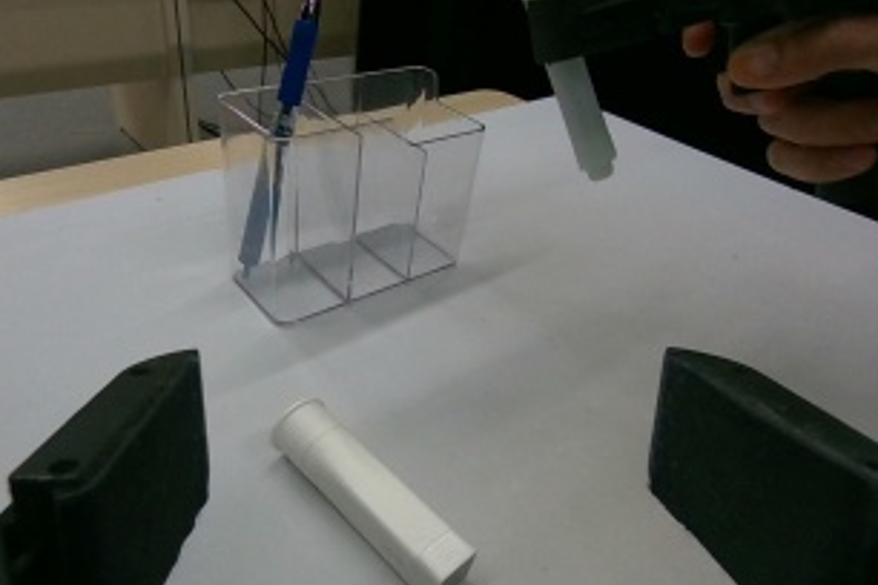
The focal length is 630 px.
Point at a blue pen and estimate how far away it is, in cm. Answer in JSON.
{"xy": [265, 199], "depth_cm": 28.3}
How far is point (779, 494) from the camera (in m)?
0.074
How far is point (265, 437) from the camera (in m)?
0.265
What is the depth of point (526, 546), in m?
0.235
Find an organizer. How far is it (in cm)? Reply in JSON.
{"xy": [348, 184], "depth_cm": 29.2}
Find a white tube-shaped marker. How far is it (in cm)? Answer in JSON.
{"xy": [420, 549], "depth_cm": 20.7}
